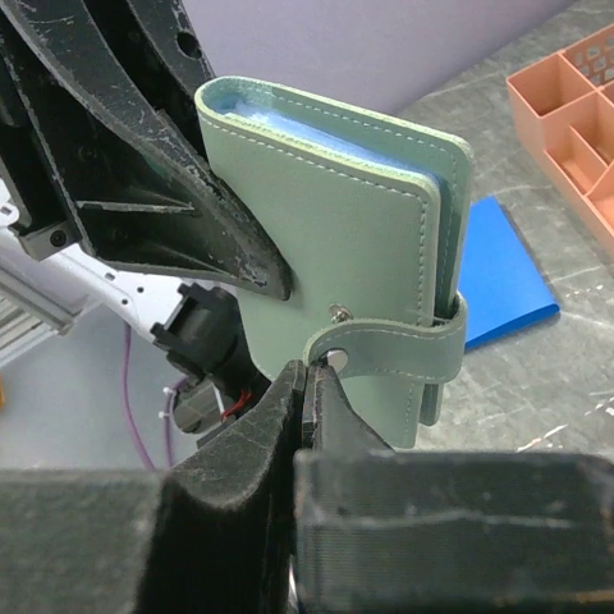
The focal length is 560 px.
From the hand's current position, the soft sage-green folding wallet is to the right.
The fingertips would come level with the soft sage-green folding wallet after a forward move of 1.7 cm.
